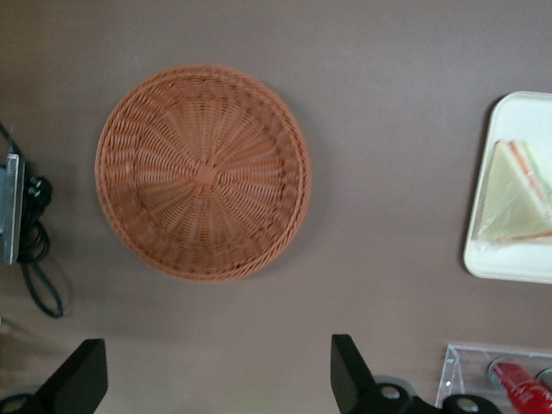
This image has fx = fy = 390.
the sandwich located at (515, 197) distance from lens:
55.7 cm
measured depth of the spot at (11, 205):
51.2 cm
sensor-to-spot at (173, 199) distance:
56.6 cm
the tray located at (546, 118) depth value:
53.5 cm
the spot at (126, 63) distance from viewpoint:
54.5 cm
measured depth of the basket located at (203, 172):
55.7 cm
